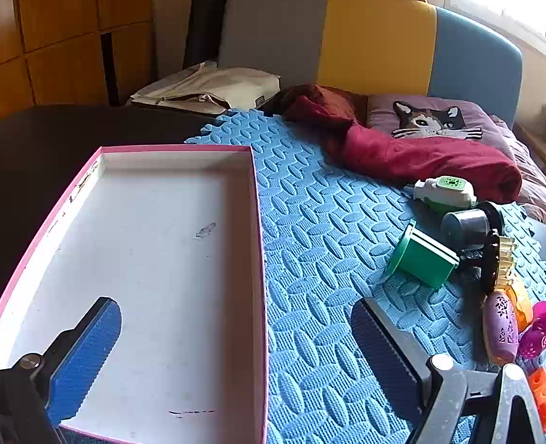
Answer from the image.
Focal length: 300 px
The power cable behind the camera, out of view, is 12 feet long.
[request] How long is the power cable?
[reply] 12 feet
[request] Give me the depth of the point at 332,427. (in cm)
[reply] 14.8
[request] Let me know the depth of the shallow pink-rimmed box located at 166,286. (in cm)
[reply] 20.9
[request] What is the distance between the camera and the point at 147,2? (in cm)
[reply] 104.2
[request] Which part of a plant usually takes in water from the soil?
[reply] The roots
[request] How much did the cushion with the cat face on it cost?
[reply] Can't tell from the photo.
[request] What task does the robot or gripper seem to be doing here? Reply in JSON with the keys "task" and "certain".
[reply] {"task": "possibly moving small objects from the mat into the empty container", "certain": false}
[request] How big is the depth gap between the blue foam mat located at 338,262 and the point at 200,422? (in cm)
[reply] 11.4
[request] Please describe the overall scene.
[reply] A gripper with two dark fingers reaches over a blue textured surface, with a pale, pink-edged container on the left and a cluster of small colourful objects on the right. Behind them are a dark red cloth, a cushion with a cat's face and a folded beige cloth. A padded panel in grey, yellow and blue stands at the back, with wooden panelling to the left.
